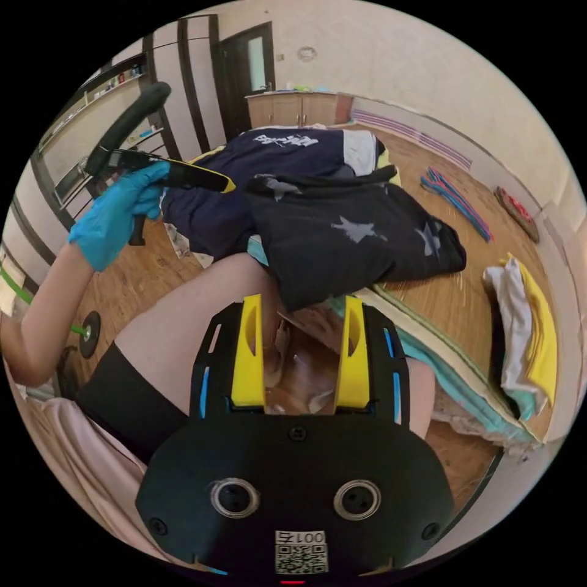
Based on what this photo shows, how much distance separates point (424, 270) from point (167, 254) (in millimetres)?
1404

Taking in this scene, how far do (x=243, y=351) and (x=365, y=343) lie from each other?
2.37 inches

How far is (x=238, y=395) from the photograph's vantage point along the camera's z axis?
0.060 metres

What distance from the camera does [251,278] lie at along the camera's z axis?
262mm

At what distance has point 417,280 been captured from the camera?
0.250 meters

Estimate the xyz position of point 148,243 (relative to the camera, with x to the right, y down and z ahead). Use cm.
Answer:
(-126.9, -47.7, 110.4)

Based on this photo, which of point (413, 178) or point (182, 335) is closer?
point (182, 335)

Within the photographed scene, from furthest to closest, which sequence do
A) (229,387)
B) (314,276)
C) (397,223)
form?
(397,223)
(314,276)
(229,387)

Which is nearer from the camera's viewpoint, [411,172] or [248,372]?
[248,372]

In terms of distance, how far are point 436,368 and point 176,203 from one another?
696mm

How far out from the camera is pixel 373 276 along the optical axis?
0.226 m

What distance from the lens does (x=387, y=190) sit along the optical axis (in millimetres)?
300

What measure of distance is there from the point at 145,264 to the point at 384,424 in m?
1.553

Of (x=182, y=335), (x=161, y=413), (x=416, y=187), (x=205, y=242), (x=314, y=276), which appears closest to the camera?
(x=161, y=413)

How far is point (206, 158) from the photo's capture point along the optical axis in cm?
41.3

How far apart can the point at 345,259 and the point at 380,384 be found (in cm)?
19.3

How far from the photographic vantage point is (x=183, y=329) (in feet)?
0.589

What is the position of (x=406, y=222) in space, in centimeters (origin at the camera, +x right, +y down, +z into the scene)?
(21.6, -14.7, 27.2)

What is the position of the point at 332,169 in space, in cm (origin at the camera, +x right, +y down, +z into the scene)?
(9.3, -32.8, 35.7)

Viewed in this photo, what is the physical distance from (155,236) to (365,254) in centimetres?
165.5

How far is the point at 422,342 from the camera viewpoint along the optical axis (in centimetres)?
20.0

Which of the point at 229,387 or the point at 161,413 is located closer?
the point at 229,387

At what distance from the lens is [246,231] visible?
281 mm
